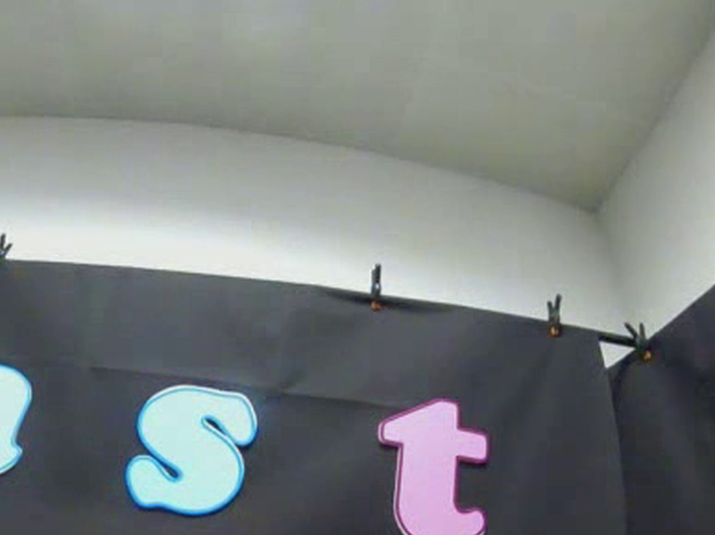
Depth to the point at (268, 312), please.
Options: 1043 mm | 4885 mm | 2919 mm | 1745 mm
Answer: 1043 mm
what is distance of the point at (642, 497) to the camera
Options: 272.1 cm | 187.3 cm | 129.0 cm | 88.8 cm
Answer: 88.8 cm
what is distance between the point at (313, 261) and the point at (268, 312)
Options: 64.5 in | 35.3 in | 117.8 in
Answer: 35.3 in
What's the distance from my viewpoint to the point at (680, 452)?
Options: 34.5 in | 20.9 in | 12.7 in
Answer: 34.5 in
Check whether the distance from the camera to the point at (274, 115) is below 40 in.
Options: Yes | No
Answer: No
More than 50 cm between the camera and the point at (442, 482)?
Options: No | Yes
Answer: Yes
